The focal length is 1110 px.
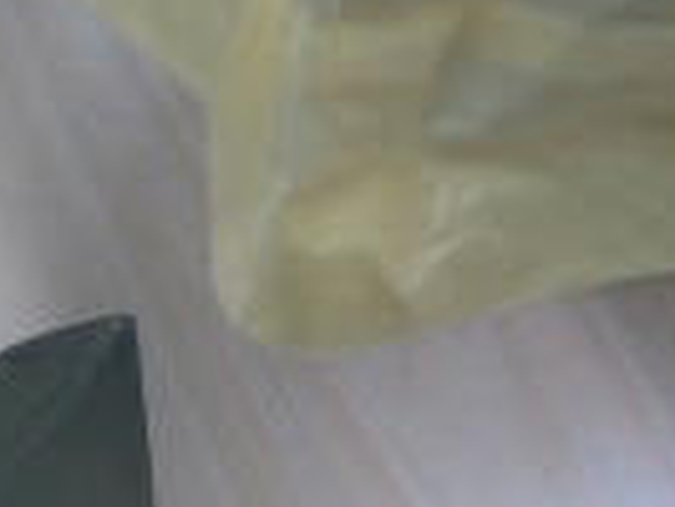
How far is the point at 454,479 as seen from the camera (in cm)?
27.4

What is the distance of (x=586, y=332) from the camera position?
287 millimetres

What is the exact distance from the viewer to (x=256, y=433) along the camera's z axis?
281mm

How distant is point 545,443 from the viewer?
0.276m

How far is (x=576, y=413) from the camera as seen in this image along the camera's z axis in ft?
0.915

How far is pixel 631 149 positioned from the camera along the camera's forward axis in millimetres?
138

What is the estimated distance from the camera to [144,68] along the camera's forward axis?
1.062 ft

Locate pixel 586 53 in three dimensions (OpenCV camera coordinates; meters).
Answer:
(0.029, -0.023, 0.127)

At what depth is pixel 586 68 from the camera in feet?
0.422

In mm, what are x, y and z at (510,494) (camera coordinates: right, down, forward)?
(44, 61, 272)

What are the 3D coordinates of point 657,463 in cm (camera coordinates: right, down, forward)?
(8.2, 5.4, 27.2)

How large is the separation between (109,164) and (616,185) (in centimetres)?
19.8

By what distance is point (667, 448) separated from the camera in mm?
274
